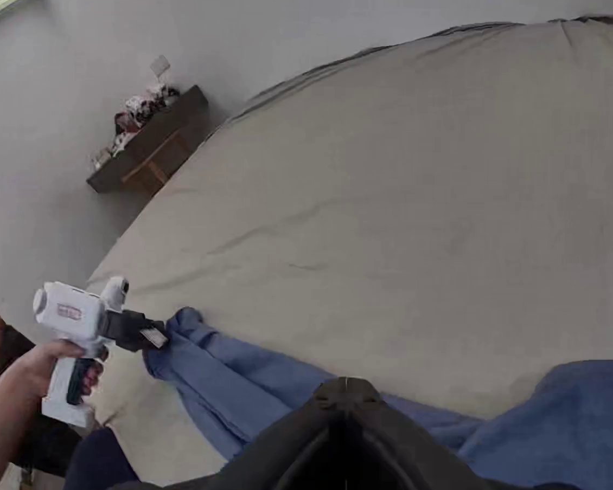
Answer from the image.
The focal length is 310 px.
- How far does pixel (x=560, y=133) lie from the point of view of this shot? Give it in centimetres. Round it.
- Roughly 34 cm from the viewpoint.
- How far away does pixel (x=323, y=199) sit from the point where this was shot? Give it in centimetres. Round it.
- 51 cm or so.
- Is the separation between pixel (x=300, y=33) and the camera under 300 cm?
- yep
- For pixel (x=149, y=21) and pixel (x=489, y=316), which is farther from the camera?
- pixel (x=149, y=21)
